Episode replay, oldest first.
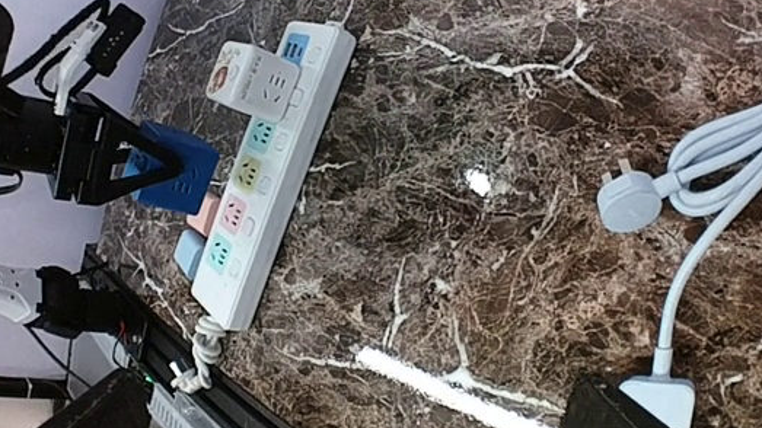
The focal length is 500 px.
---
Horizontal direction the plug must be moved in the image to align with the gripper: left.
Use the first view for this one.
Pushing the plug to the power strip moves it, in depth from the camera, farther
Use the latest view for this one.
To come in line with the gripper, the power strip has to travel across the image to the right.
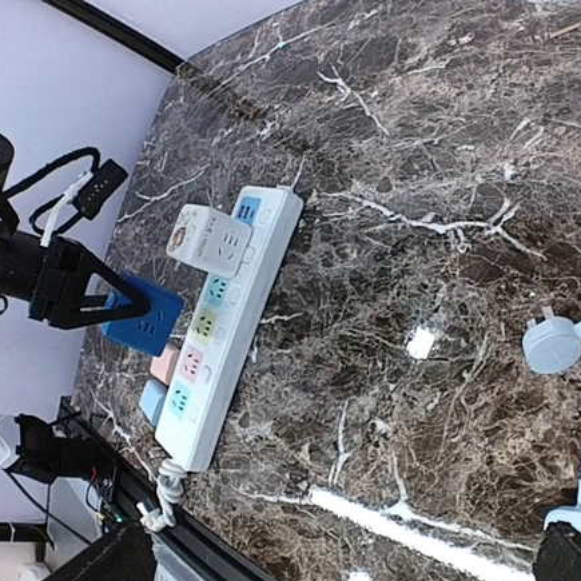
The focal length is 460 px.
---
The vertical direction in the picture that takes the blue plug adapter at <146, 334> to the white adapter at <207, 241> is up.
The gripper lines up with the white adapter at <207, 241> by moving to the left.
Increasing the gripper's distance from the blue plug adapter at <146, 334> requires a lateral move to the right.
